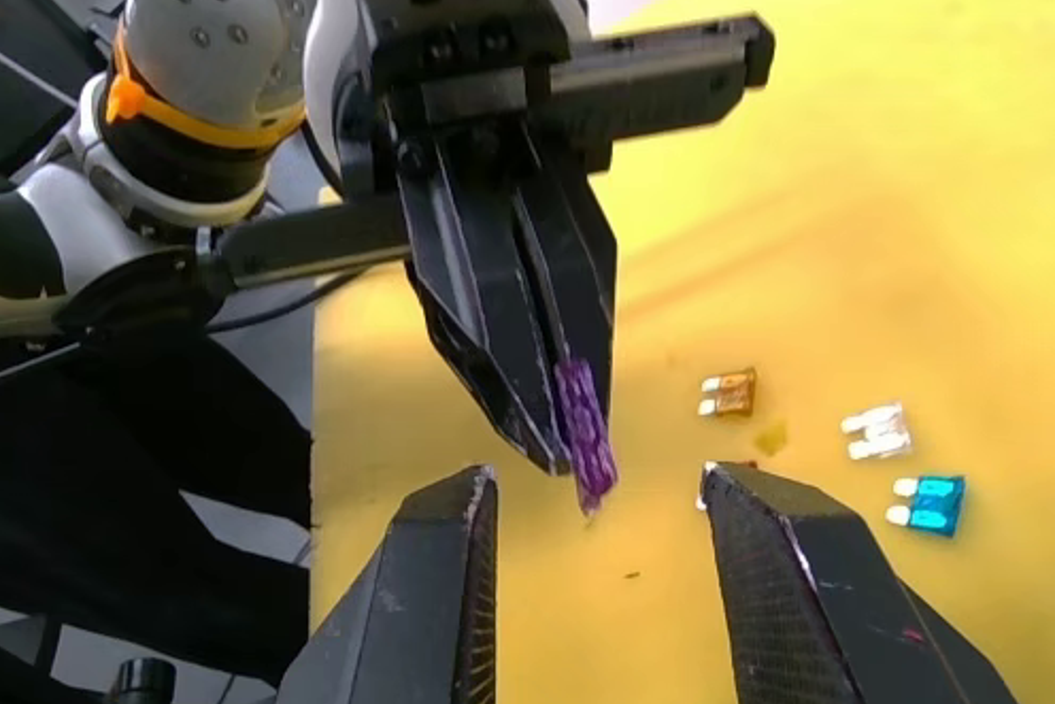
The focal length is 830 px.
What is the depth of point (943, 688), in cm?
6.1
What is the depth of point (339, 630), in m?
0.067
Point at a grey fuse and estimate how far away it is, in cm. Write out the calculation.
Location: (877, 428)
Edges: (848, 441), (906, 426)
Size in the image = √((906 - 848)² + (441 - 426)²) = 60 px
True size ≈ 1.8 cm
Depth = focal length · true size / size in the image = 830 · 1.8 / 60 = 24.9 cm
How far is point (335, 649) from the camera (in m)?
0.066
